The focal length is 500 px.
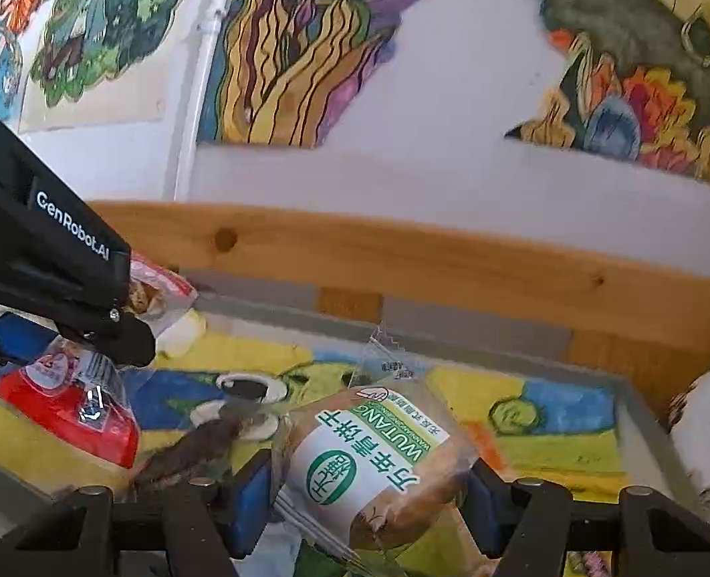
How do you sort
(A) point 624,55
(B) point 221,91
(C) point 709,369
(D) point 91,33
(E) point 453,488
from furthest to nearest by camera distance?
1. (D) point 91,33
2. (B) point 221,91
3. (A) point 624,55
4. (C) point 709,369
5. (E) point 453,488

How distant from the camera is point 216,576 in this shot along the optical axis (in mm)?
59

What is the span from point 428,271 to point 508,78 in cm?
19.2

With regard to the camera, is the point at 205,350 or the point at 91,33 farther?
the point at 91,33

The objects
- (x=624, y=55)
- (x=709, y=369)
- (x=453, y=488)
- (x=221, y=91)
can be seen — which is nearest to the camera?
(x=453, y=488)

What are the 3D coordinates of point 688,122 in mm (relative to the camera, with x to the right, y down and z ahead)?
(288, -154, 349)

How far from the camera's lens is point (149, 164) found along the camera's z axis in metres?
0.482

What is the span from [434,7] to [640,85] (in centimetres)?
19.5

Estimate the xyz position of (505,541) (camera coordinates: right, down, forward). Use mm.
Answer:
(31, 50, 88)

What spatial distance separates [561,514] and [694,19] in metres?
0.480

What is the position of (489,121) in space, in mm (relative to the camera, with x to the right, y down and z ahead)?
(112, -143, 397)

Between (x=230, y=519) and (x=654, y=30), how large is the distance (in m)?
0.483

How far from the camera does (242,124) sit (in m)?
0.451

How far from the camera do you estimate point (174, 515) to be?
3.01 inches

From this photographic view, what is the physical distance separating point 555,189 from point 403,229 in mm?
142

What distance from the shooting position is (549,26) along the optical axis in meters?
0.375

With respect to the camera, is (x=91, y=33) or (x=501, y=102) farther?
(x=91, y=33)

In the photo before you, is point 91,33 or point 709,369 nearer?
point 709,369

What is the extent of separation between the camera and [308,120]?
1.432 ft

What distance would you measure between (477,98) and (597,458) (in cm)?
30.0

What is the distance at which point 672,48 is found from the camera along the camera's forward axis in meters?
0.345

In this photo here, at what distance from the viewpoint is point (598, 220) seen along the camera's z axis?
0.378 meters

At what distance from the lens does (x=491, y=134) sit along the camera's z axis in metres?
0.397
